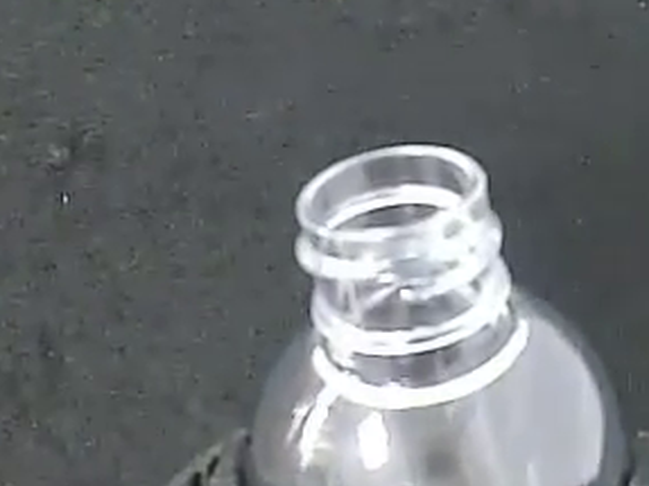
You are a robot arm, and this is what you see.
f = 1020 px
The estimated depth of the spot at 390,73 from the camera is 25 cm.
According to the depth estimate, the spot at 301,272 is 24 cm from the camera.
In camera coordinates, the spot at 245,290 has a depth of 24 cm.
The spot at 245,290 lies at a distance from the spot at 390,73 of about 6 cm.
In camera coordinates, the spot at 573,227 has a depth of 23 cm.
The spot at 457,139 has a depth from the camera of 24 cm.
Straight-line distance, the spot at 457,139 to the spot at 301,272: 5 cm.
